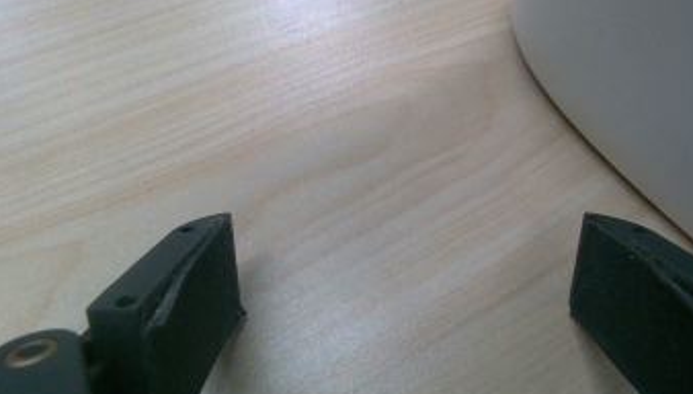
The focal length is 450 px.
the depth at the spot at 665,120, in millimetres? Roughly 106 mm.
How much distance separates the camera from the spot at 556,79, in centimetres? Roughly 13.5 cm.
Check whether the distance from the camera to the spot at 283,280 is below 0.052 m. No.
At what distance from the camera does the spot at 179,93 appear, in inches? Roughly 5.7 in.
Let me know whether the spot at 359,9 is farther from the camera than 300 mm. No.
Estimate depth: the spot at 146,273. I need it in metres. Roughly 0.072 m.
